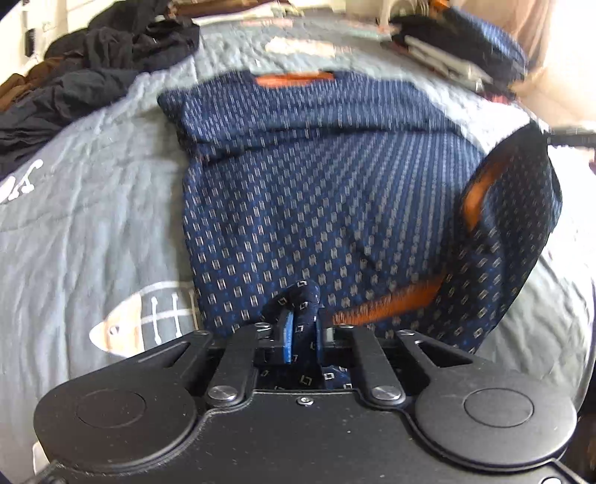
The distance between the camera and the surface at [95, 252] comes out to 19.0 centimetres.
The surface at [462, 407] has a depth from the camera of 4.9 centimetres.
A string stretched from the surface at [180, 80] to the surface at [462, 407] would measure 57.4 centimetres.
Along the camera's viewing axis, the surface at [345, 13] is 134.4 centimetres out.
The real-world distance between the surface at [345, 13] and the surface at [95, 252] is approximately 197.6 centimetres.
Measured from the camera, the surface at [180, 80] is 41.9 centimetres away.
